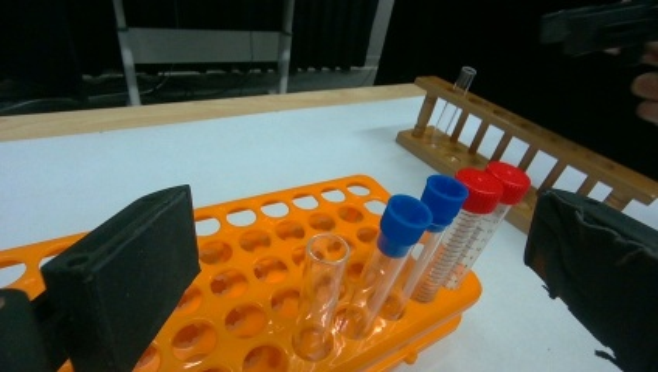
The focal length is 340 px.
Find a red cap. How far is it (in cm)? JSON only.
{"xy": [514, 180], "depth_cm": 15.1}
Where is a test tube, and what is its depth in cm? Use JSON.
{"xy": [405, 220], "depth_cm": 11.9}
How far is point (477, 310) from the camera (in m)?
0.240
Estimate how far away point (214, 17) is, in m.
1.825
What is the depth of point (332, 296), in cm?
12.5
